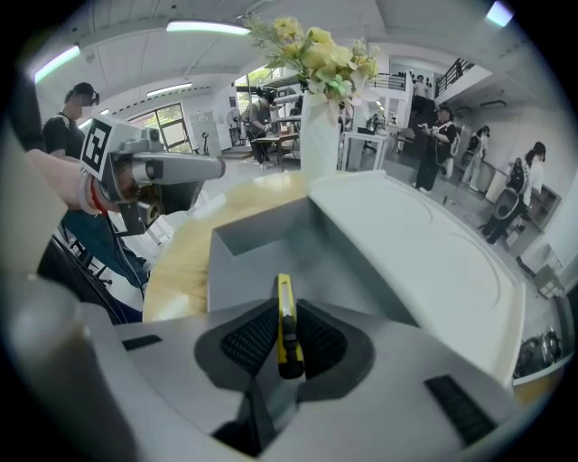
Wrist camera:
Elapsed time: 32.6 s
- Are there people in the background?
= Yes, several people are in the background.
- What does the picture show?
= A gripper holds a slim yellow and black object near an open grey container on a table, with people in a bright indoor space behind.
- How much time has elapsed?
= The elapsed time is 32.6 s.
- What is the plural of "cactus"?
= Cacti or cactuses
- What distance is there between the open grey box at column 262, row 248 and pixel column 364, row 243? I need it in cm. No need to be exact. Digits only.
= 14
